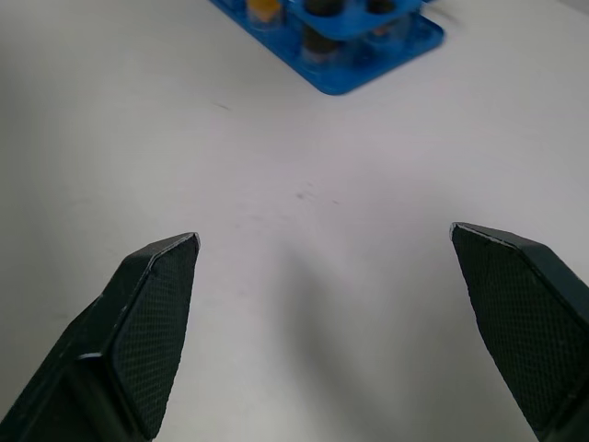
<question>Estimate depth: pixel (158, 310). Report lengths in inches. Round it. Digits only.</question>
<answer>3</answer>
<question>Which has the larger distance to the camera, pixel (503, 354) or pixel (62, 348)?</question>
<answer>pixel (503, 354)</answer>
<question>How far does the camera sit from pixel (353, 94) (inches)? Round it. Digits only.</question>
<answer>10</answer>
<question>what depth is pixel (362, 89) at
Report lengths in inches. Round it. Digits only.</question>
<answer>11</answer>
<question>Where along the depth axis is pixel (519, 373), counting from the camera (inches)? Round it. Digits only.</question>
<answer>3</answer>
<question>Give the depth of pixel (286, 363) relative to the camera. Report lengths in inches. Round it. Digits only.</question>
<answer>6</answer>
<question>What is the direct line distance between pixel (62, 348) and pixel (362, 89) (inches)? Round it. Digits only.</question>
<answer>10</answer>
